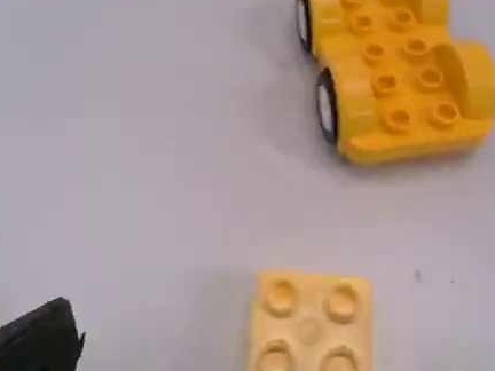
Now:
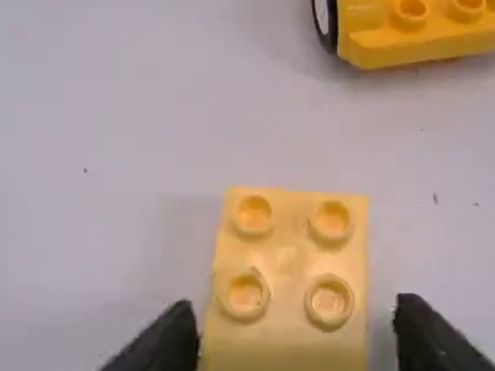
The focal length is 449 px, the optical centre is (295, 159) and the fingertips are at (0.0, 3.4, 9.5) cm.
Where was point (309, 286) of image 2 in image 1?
[325, 355]
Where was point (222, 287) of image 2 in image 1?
[257, 355]
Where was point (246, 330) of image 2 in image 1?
out of view
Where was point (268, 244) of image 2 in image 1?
[292, 320]
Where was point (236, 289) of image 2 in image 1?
[268, 356]
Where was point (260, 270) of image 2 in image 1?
[287, 342]
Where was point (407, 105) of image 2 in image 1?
[396, 193]
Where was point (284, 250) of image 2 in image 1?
[305, 325]
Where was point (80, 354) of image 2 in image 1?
out of view
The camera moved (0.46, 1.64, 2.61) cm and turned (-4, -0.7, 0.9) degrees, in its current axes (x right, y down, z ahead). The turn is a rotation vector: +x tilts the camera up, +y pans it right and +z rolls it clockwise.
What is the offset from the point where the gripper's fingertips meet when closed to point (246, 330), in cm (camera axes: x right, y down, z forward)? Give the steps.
Same point in image 1: out of view, so can't triangulate
Estimated depth: about 8.2 cm
Right of the camera = (x - centre x) * depth / focal length = (246 - 295) * 8.2 / 449 = -0.9 cm
Down from the camera = (y - centre y) * depth / focal length = (330 - 159) * 8.2 / 449 = 3.1 cm
Offset = (right, down, depth) - fingertips = (-0.9, 3.1, 8.2) - (0.0, 3.4, 9.5) = (-0.9, -0.3, -1.3) cm
Between the fingers? yes
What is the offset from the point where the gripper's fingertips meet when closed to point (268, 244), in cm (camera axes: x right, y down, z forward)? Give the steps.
Same point in image 1: (292, 320)
Lens distortion: small
Corrected for the turn = (292, 320) rotated by (4, 0.7, -0.9) degrees = (300, 285)
Shift in y = 285 - 244 = 41 px
Pixels from centre = 285 - 159 = 126 px
Depth = (focal length * move down - pixels from centre * move ahead) / shift = (449 * 1.64 - 126 * 2.61) / 41 = (736.36 - 328.86) / 41 = 407.5 / 41 = 9.9 cm
Right of the camera = (x - centre x) * depth / focal length = (268 - 295) * 9.9 / 449 = -0.6 cm
Down from the camera = (y - centre y) * depth / focal length = (244 - 159) * 9.9 / 449 = 1.9 cm
Offset = (right, down, depth) - fingertips = (-0.6, 1.9, 9.9) - (0.0, 3.4, 9.5) = (-0.6, -1.5, 0.4) cm
Between the fingers? maybe
